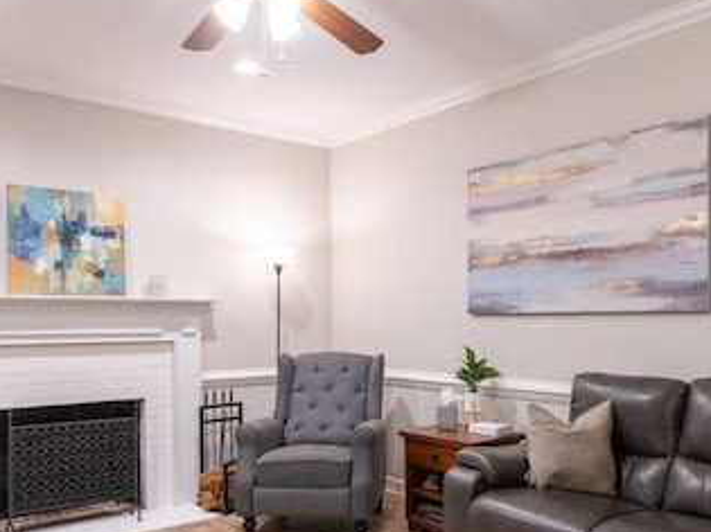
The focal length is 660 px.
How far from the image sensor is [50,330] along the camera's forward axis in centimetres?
404

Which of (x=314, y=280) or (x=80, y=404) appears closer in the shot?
(x=80, y=404)

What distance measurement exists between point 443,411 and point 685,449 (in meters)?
1.51

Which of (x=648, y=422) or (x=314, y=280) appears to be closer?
(x=648, y=422)

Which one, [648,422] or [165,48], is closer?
[648,422]

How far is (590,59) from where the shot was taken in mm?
3577

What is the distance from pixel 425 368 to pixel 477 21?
2.22 metres

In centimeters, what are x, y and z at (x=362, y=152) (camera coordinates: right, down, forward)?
(7, -84, 514)

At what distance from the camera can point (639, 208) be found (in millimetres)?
3263

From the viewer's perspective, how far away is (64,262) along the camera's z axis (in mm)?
4185

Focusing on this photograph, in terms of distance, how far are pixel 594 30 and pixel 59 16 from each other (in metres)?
2.61

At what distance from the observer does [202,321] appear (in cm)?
469

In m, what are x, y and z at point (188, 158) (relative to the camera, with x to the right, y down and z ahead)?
(-1.14, -0.72, 4.76)

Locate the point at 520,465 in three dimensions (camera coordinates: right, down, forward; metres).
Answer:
(0.76, 0.92, 2.89)

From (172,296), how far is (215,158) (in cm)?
105

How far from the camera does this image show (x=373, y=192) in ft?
16.4

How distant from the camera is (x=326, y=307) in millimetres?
5332

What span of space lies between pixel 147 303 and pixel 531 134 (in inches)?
103

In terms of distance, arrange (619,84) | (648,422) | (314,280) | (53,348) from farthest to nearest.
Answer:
(314,280) → (53,348) → (619,84) → (648,422)

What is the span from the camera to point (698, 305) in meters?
3.02

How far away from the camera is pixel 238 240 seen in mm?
4929

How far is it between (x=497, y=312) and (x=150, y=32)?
2.41 metres

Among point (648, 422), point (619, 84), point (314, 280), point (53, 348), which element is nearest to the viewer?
point (648, 422)
